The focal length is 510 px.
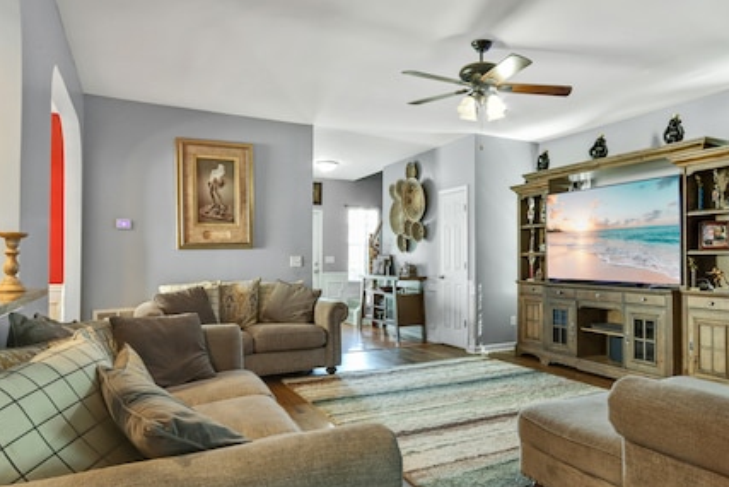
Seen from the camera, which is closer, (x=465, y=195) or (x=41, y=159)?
(x=41, y=159)

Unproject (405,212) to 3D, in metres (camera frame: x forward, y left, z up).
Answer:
(7.29, -0.62, 0.44)

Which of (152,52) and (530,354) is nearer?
(152,52)

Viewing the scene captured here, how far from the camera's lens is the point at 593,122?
522 cm

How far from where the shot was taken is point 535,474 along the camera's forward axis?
7.20ft

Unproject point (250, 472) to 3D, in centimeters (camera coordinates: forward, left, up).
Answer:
(106, 23, -46)

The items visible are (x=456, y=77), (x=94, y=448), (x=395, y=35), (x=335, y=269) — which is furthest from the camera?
(x=335, y=269)

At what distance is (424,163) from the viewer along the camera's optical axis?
704 cm

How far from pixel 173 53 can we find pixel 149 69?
1.52 feet

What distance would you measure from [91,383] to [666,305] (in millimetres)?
4141

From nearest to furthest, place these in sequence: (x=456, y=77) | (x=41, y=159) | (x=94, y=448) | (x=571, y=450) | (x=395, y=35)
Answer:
1. (x=94, y=448)
2. (x=571, y=450)
3. (x=41, y=159)
4. (x=395, y=35)
5. (x=456, y=77)

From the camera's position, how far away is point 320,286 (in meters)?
9.16

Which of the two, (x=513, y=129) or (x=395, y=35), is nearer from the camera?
(x=395, y=35)

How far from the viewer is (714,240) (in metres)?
3.84

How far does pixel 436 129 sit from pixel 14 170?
426cm

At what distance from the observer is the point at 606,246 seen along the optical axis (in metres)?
4.64

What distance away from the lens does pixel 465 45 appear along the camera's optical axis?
3.46 metres

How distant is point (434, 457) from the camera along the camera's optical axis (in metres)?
2.74

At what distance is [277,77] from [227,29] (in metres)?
0.85

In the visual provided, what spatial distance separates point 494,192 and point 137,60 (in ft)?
12.6

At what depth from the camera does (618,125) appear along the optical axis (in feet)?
16.9

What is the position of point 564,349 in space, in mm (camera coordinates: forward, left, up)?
(4912, -2036, -1075)

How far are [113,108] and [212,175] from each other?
1027 mm
